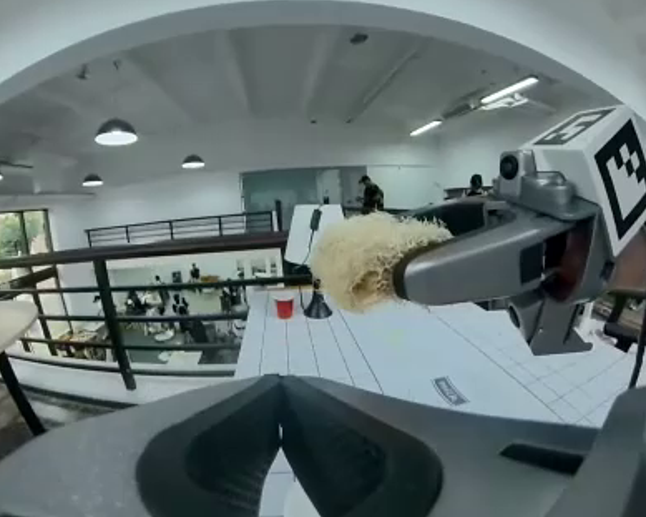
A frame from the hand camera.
Looking at pixel [367, 120] and pixel [444, 311], the one further back is pixel [367, 120].
Measured in 3D, the distance from pixel [130, 193] to pixel [259, 95] is 4.5 metres.
The camera depth at pixel [130, 193] is 5.6 metres.
The z-distance from the camera to pixel [143, 225] is 6.0 metres.
